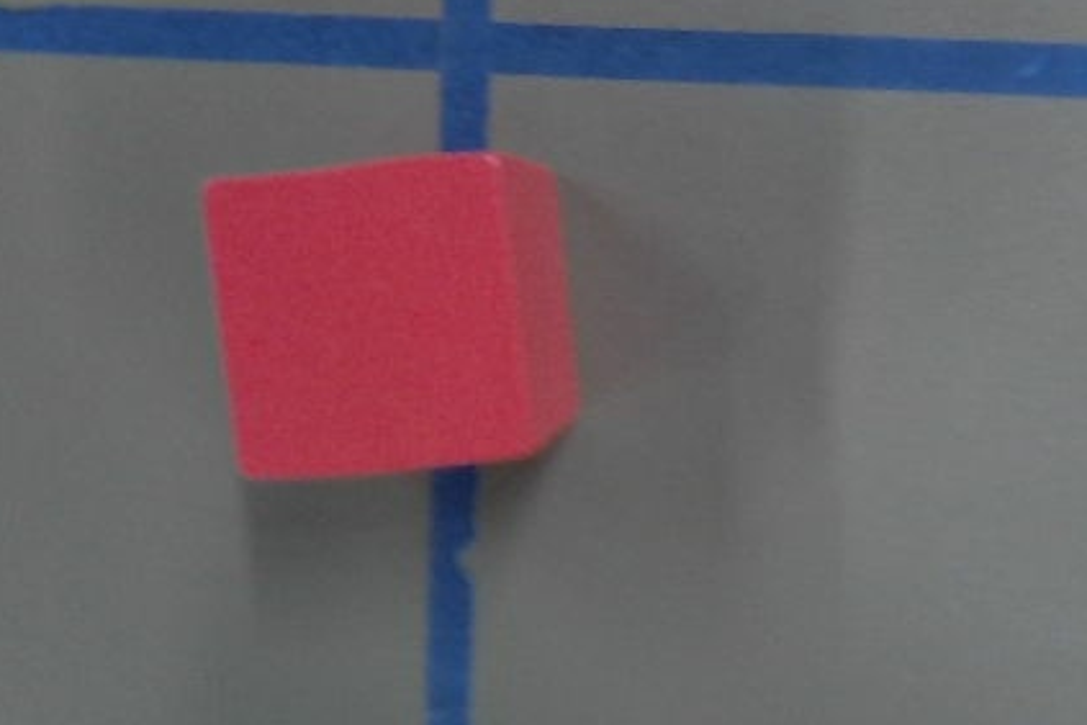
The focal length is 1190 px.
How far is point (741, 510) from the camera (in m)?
0.24
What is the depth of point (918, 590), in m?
0.24
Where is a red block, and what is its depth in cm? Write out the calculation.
Position in the image: (391, 291)
Edges: (376, 163), (410, 469)
Apparent size = sqrt((410 - 376)**2 + (469 - 163)**2) = 308 px
Physical size ~ 5.0 cm
Distance = focal length * physical size / apparent size = 1190 * 5.0 / 308 = 19.3 cm
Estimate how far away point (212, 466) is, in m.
0.25
